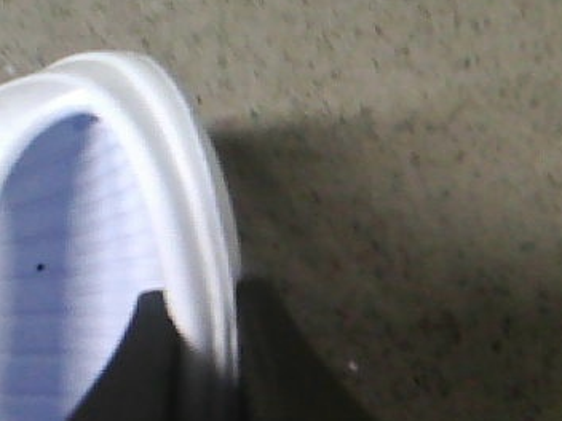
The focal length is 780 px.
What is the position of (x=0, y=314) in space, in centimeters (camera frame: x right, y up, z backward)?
(-5.1, -1.9, -14.2)

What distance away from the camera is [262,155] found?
0.27 meters

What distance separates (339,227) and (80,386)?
122 mm

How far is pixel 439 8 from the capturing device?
268mm

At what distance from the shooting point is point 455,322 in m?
0.23

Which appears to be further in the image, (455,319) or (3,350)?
(455,319)

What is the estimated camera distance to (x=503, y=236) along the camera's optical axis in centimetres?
23.5

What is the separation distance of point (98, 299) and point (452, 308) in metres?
0.12

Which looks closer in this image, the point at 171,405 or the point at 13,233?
the point at 171,405

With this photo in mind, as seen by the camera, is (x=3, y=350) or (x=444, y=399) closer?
(x=3, y=350)

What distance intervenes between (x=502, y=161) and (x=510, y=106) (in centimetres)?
1.9

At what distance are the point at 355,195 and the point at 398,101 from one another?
35 millimetres

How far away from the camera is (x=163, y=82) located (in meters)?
0.12

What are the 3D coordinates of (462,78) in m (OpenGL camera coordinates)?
(0.058, 0.043, -0.256)

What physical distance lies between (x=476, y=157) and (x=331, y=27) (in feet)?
0.23

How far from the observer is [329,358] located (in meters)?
0.24

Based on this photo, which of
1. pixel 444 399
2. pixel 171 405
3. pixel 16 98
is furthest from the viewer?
pixel 444 399

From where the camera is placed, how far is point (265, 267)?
253 millimetres

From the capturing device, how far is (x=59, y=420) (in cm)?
14.3

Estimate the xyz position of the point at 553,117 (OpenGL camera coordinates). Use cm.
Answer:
(8.1, 2.9, -24.3)

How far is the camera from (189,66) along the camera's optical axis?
0.953 feet

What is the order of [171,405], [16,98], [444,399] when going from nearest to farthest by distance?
[171,405], [16,98], [444,399]

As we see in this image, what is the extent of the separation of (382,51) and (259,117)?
4.8 centimetres
